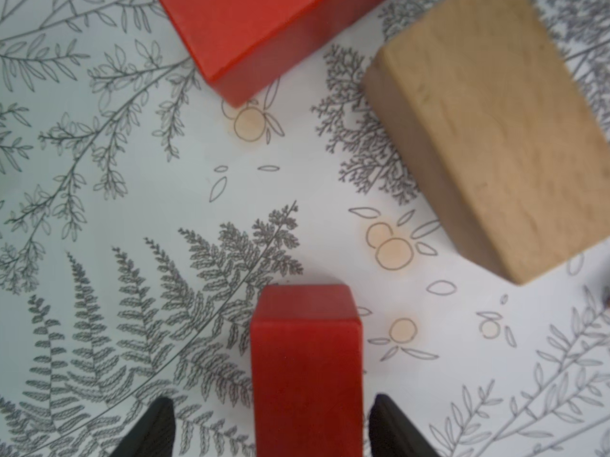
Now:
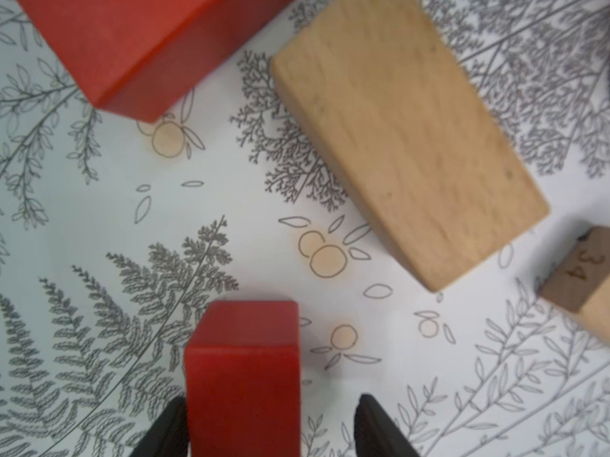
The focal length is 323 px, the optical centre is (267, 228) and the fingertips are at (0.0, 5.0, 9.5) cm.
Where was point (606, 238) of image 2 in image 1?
out of view
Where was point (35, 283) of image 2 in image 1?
[108, 251]
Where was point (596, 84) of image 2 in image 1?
out of view
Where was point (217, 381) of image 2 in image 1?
[281, 356]
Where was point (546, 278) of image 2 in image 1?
out of view
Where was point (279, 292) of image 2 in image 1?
[342, 280]
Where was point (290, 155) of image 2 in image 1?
[366, 147]
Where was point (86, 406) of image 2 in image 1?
[142, 375]
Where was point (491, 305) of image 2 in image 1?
[556, 311]
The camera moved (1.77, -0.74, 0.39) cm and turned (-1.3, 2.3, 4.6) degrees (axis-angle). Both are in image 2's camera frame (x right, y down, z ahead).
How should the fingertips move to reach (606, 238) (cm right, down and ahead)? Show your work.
Match in image 1: out of view, so can't triangulate
Estimated depth ≈ 8.7 cm
Right of the camera = (x - centre x) * depth / focal length = (606 - 267) * 8.7 / 323 = 9.1 cm
Down from the camera = (y - centre y) * depth / focal length = (238 - 228) * 8.7 / 323 = 0.3 cm
From the fingertips = (right, down, depth) - fingertips = (9.1, 0.3, 8.7) - (0.0, 5.0, 9.5) = (9.1, -4.7, -0.8) cm
Between the fingers? no
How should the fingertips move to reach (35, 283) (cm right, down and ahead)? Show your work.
Match in image 1: (108, 251)
Lens distortion: small
Corrected for the turn = (108, 251) rotated by (1.3, -2.3, -4.6) degrees = (94, 257)
Parallax in x = 94 - 35 = 59 px
Pixels from centre = 94 - 267 = -173 px
Depth = (focal length * move right - pixels from centre * move ahead) / parallax = (323 * 1.77 - (-173) * 0.39) / 59 = (571.71 - (-67.47)) / 59 = 639.18 / 59 = 10.8 cm
Right of the camera = (x - centre x) * depth / focal length = (35 - 267) * 10.8 / 323 = -7.8 cm
Down from the camera = (y - centre y) * depth / focal length = (283 - 228) * 10.8 / 323 = 1.8 cm
From the fingertips = (right, down, depth) - fingertips = (-7.8, 1.8, 10.8) - (0.0, 5.0, 9.5) = (-7.8, -3.2, 1.3) cm
Between the fingers? no
